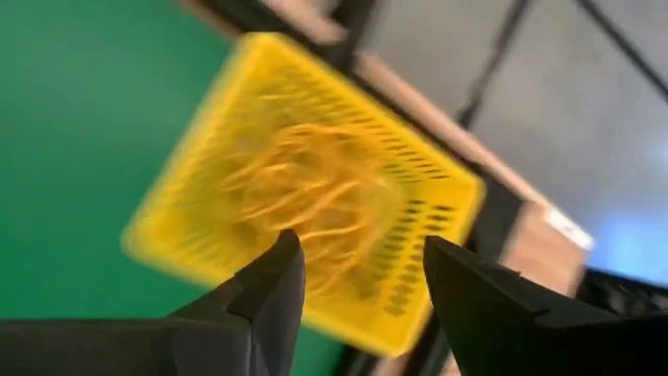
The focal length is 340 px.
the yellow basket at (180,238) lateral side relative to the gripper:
Left.
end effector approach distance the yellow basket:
5 centimetres.
